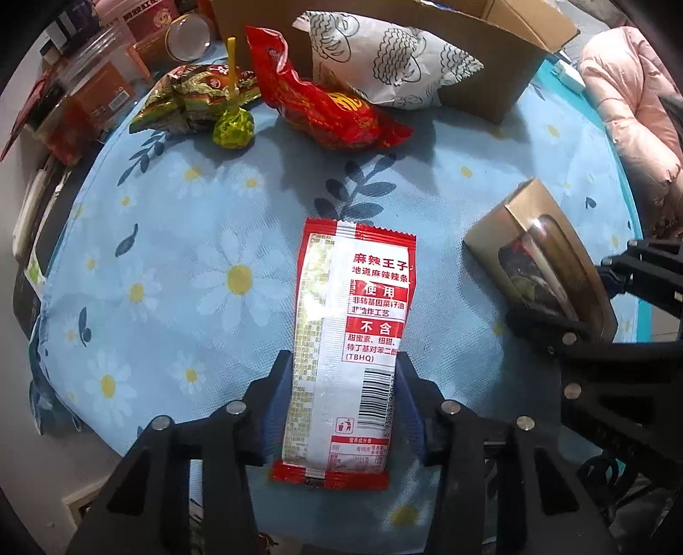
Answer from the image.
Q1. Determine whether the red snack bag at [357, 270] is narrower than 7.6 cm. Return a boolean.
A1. True

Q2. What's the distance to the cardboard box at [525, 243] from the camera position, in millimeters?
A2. The depth is 93 mm.

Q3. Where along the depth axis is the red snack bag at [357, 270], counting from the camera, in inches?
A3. I'd say 4.8 in.

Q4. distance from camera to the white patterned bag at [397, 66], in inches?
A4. The white patterned bag at [397, 66] sits about 3.9 in away.

